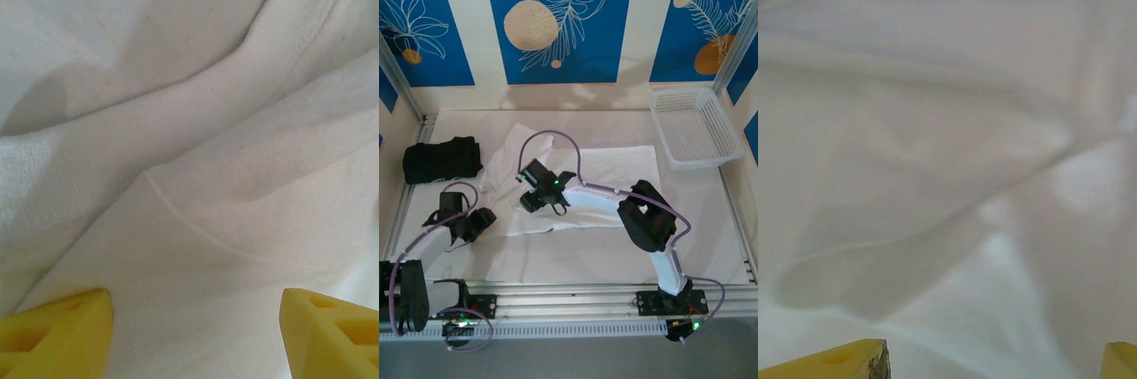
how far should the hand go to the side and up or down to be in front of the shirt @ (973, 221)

Left: 0.9 centimeters, up: 0.5 centimeters

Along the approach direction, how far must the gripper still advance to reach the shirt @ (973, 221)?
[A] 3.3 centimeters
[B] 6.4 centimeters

[B] 6.4 centimeters

